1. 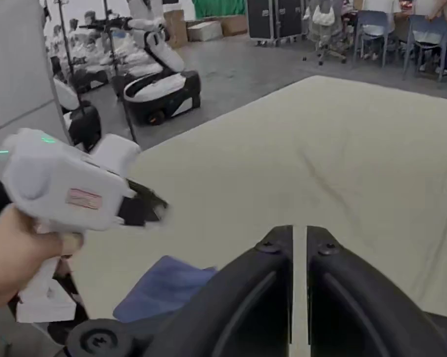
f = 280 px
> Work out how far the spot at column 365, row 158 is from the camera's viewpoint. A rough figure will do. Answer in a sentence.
I'd say 0.7 m.
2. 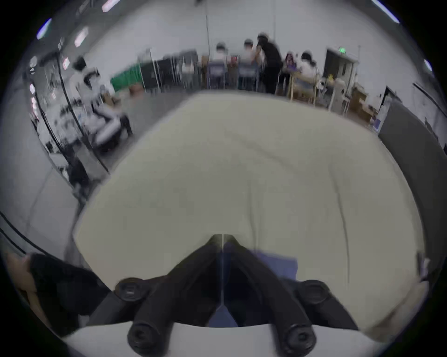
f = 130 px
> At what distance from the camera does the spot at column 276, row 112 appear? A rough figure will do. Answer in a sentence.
The spot at column 276, row 112 sits about 0.7 m away.
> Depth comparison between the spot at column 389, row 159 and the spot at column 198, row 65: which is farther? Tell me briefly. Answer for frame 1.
The spot at column 198, row 65, I'd say.
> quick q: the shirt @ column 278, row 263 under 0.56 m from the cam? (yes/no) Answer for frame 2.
Yes.
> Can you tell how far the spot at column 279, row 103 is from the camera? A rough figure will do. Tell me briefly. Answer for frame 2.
Approximately 0.9 m.
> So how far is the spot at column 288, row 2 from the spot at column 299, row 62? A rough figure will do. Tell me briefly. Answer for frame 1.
Around 1.9 m, point to point.
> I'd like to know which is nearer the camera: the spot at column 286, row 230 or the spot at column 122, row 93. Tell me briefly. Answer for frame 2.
The spot at column 286, row 230.
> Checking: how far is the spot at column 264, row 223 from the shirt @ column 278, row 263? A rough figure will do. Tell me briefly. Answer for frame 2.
Estimated: 0.1 m.
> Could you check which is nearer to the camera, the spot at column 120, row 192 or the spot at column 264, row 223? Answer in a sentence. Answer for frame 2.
The spot at column 264, row 223 is closest.
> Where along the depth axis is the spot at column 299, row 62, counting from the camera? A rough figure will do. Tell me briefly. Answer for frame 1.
Around 3.7 m.
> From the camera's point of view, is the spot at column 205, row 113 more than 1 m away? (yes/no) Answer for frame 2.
No.
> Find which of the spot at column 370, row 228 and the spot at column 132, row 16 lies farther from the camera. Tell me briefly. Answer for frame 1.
The spot at column 132, row 16, I'd say.
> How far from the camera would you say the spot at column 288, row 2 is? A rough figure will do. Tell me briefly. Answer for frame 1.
4.6 m.
